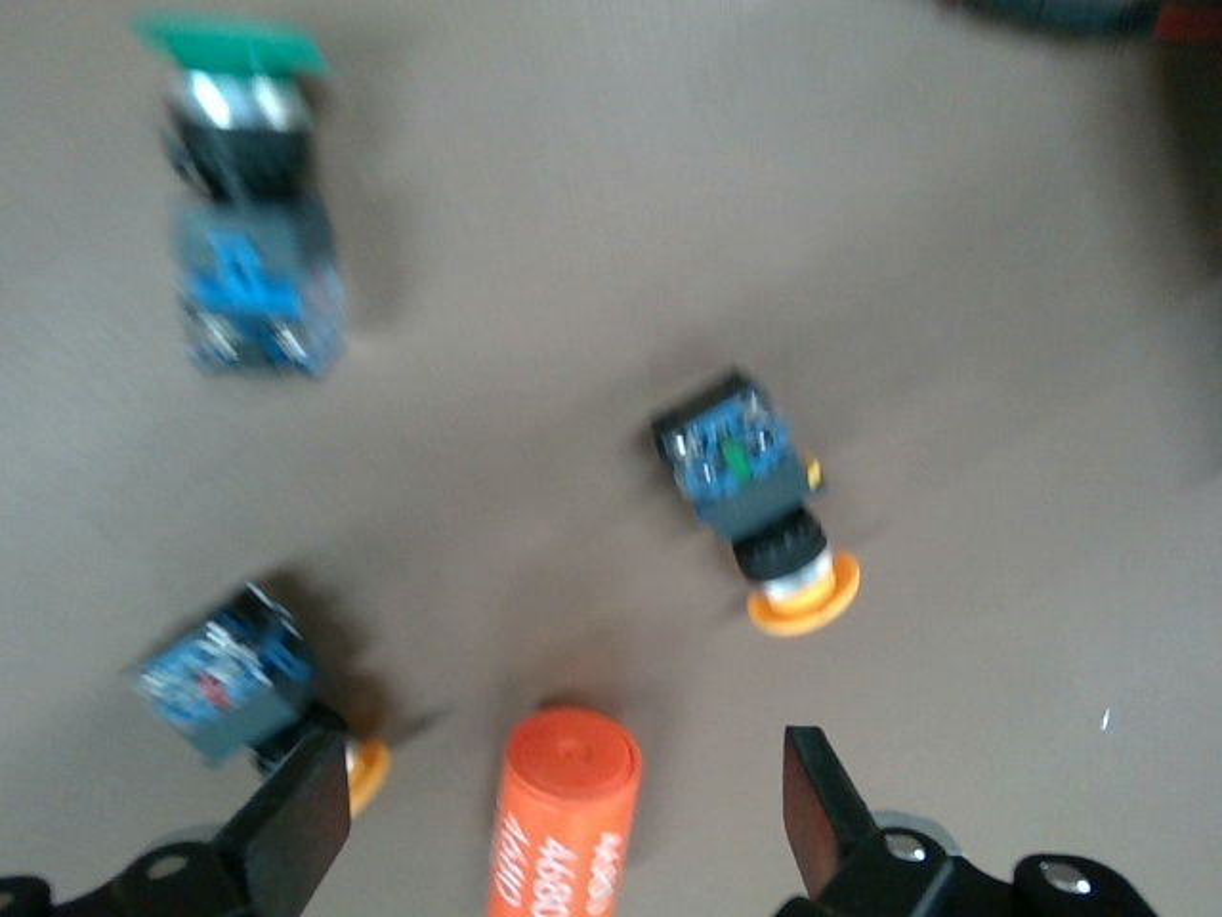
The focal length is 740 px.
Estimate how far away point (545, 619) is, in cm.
25.8
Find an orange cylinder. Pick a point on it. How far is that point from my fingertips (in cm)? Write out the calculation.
Where the fingertips would meet: at (570, 746), depth ≈ 16.4 cm
Orange cylinder: at (569, 774), depth ≈ 24.2 cm
Forward = object depth − fingertip depth = 24.2 − 16.4 = 7.8 cm
Right of the fingertips ≈ -0.5 cm
Down from the fingertips ≈ 3.8 cm
Straight-line distance = √(forward² + right² + down²) = √(7.8² + (-0.5)² + 3.8²) = 8.7 cm
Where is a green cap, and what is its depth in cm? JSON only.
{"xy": [231, 46], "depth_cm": 16.3}
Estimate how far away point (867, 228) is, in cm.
22.6
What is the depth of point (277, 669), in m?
0.23
